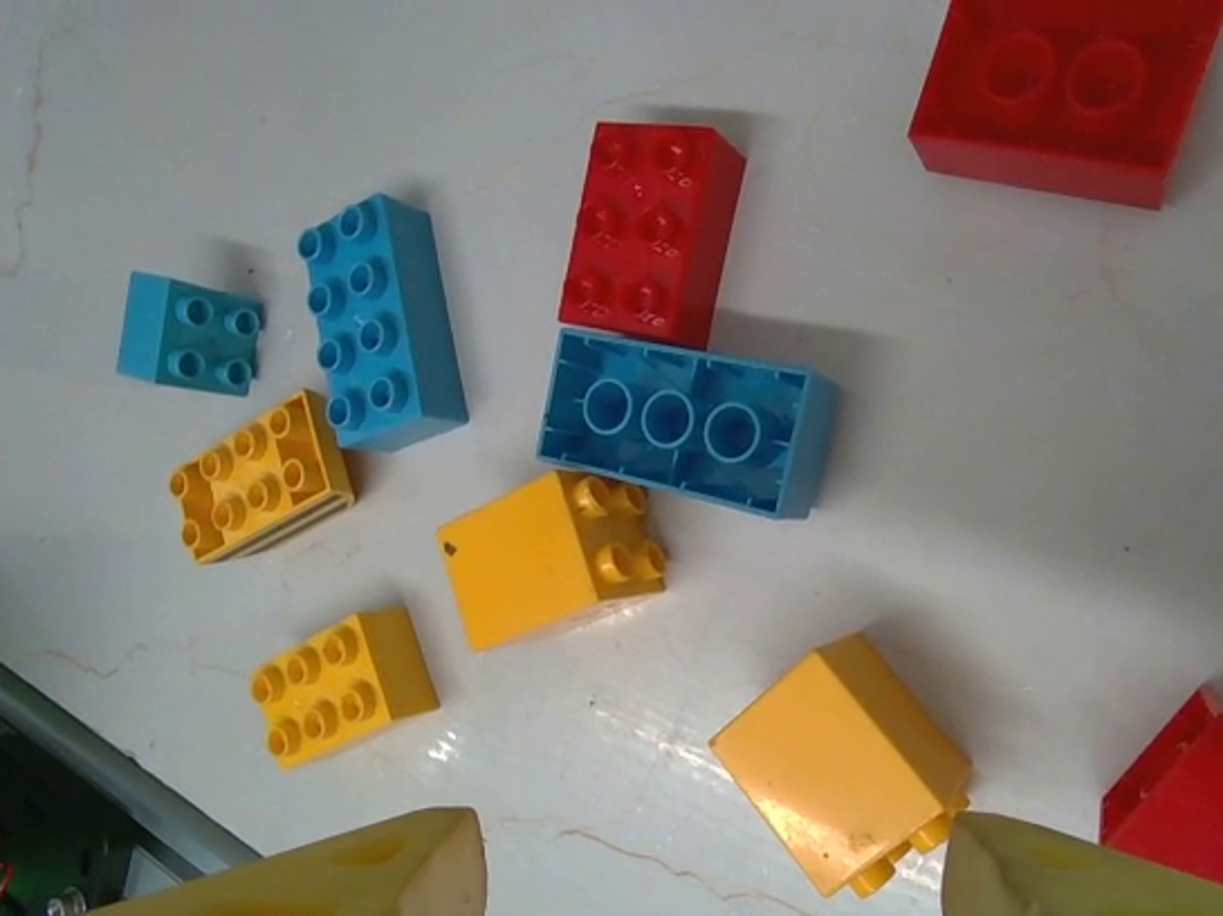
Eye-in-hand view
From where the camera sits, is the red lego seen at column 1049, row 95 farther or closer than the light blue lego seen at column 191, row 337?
closer

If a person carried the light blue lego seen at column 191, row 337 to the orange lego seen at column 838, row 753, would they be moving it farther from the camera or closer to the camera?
closer

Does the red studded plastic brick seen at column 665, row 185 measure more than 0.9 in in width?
yep

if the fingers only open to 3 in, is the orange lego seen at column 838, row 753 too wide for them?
nope

